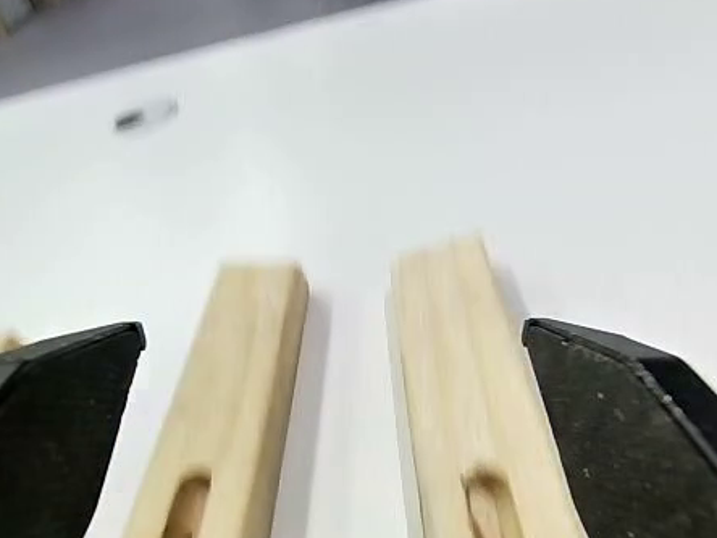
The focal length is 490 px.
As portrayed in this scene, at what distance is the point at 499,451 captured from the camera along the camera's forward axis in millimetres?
140

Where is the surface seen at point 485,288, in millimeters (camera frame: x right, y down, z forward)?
(47, 8, 187)

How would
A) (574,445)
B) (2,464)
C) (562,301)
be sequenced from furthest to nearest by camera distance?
(562,301) > (574,445) > (2,464)

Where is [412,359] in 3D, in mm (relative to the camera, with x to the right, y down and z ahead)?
(19, 31, 169)

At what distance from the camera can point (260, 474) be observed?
148mm

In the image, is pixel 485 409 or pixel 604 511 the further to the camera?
pixel 485 409

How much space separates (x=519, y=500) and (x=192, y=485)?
0.096 m

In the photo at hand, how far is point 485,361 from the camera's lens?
0.163m

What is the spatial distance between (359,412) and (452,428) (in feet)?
0.136

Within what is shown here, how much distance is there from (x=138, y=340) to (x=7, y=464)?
3.8 centimetres

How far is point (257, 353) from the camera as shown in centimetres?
17.8

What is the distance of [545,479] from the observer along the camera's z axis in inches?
5.18

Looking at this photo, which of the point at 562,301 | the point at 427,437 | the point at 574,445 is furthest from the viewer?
the point at 562,301

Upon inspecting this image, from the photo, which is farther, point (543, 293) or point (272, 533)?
point (543, 293)

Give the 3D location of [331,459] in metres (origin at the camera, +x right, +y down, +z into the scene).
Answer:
(-0.009, 0.067, 0.166)

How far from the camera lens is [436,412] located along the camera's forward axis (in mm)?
152

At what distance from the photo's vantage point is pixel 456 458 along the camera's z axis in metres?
0.140

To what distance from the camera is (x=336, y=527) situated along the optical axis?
0.490 ft

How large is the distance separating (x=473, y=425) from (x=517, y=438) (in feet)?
0.040

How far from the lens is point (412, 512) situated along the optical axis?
0.150m
